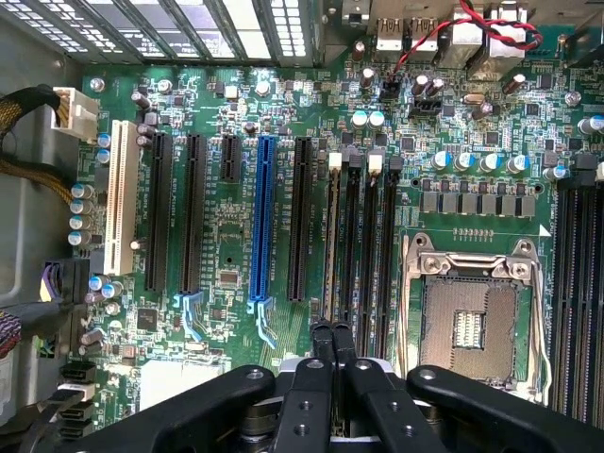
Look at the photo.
Question: I'd like the distance from the camera to pixel (18,416).
Answer: 20.5 cm

Question: Depth estimate for the processor socket at (470,326), please.
Answer: 20.1 cm

Question: Depth order question: does pixel (288,21) come after pixel (427,55) going away from the camera? Return a boolean.
Answer: false

Question: Let me know the depth of the ram at (333,244).
Answer: 20.3 cm

Question: Estimate the camera's range to pixel (92,430).
Answer: 21.7 cm

